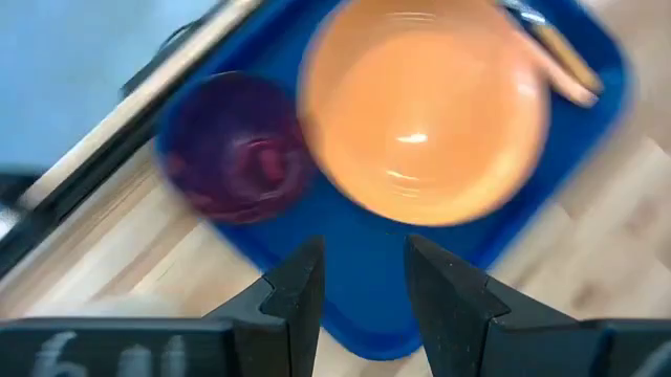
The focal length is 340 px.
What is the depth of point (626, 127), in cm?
40.5
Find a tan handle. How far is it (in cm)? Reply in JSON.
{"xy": [556, 42], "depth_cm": 38.5}
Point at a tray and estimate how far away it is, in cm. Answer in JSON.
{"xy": [369, 320], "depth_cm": 36.4}
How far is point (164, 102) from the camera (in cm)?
32.7
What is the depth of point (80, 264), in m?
0.329
